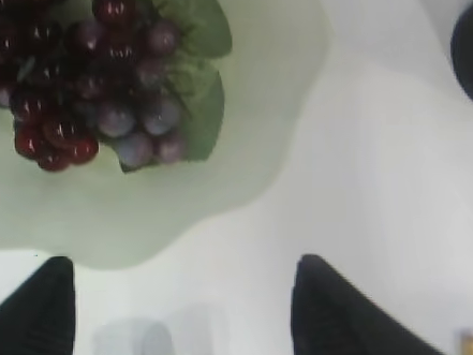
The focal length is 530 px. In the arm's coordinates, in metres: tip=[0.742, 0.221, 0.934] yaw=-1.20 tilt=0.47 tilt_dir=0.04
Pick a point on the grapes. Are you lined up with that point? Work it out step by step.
Grapes: pixel (47, 52)
Going straight down, the gripper lands at: (137, 241)
Gap right in the image ≈ -0.042 m
Gap up in the image ≈ 0.084 m
Image right, in the arm's axes = (cos(yaw), sin(yaw)) = (cos(-1.20), sin(-1.20)) = (0.362, -0.932)
Image up, in the arm's axes = (-sin(yaw), cos(yaw)) = (0.932, 0.362)
Move = gap right × image right + gap up × image up = -0.042 × (0.362, -0.932) + 0.084 × (0.932, 0.362) = (0.063, 0.070) m
New position = tip + move = (0.742, 0.221) + (0.063, 0.070) = (0.805, 0.291) m
Length of the move = √(0.063² + 0.070²) = 0.094 m
Lined up (within 0.02 m)? 0.094 ≥ 0.02, so no
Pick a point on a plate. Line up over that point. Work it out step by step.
Plate: pixel (282, 52)
Going straight down, the gripper lands at: (137, 241)
Gap right in the image ≈ 0.072 m
Gap up in the image ≈ 0.094 m
Image right, in the arm's axes = (cos(yaw), sin(yaw)) = (cos(-1.20), sin(-1.20)) = (0.362, -0.932)
Image up, in the arm's axes = (-sin(yaw), cos(yaw)) = (0.932, 0.362)
Move = gap right × image right + gap up × image up = 0.072 × (0.362, -0.932) + 0.094 × (0.932, 0.362) = (0.114, -0.033) m
New position = tip + move = (0.742, 0.221) + (0.114, -0.033) = (0.856, 0.188) m
Length of the move = √(0.114² + (-0.033)²) = 0.119 m
Already lined up (within 0.02 m)? 0.119 ≥ 0.02, so no
